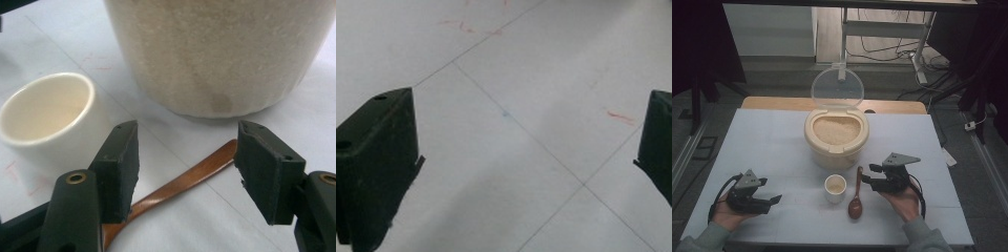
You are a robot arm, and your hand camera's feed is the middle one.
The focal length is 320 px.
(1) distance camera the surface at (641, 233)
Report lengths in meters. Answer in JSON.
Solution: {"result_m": 0.131}
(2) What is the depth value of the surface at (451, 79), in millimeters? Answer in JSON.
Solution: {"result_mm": 164}
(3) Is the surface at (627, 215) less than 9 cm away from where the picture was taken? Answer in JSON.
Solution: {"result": false}
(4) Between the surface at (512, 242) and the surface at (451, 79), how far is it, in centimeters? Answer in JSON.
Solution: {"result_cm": 8.5}
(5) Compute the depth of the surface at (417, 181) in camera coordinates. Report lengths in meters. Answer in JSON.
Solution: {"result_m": 0.137}
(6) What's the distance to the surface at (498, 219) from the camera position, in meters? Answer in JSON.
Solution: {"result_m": 0.131}
